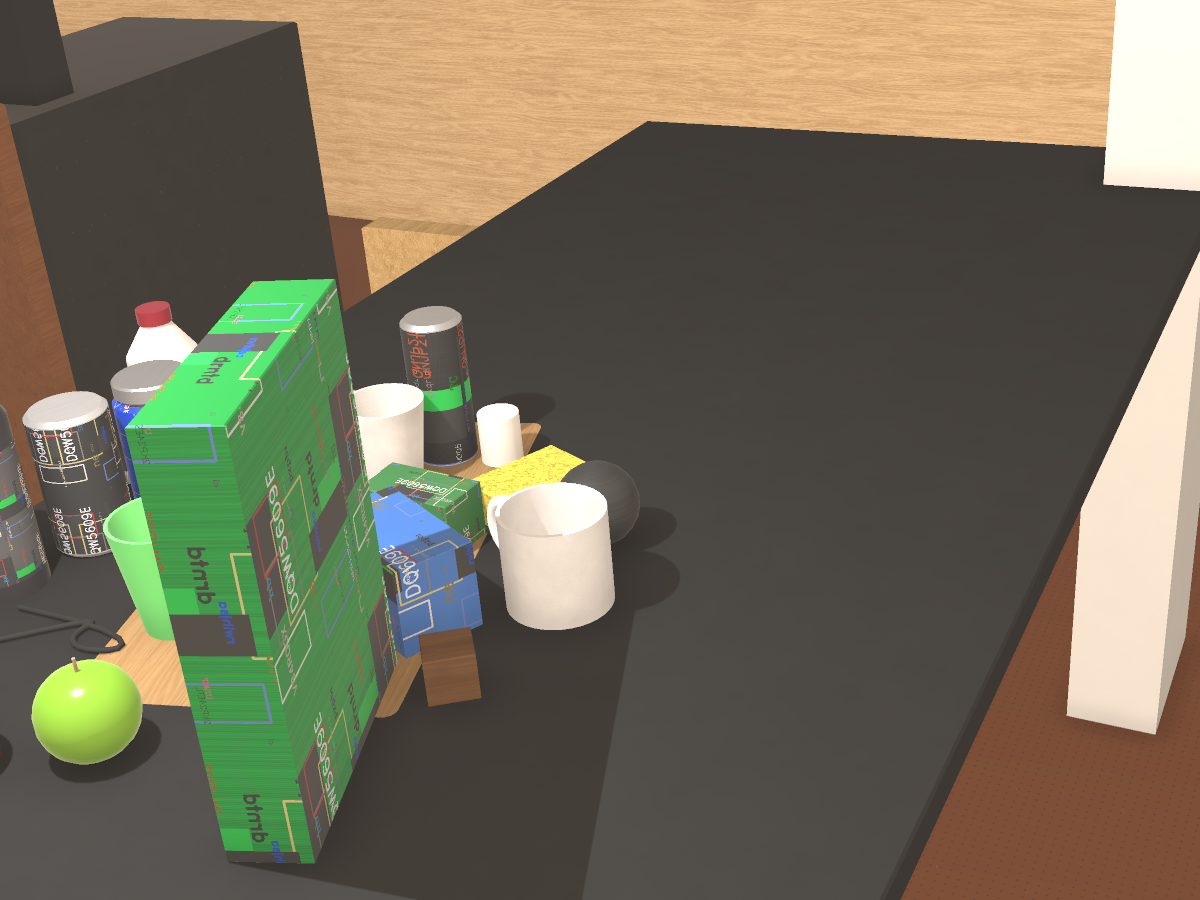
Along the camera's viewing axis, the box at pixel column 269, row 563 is 0.853 m out.
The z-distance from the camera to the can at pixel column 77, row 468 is 1.237 m.
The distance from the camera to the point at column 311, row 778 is 0.917 m.
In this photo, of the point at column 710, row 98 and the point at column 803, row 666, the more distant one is the point at column 710, row 98.
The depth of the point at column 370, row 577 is 1.042 m.
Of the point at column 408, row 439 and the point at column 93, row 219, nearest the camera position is the point at column 408, row 439.
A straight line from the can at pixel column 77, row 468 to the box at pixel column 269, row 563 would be 0.451 m long.
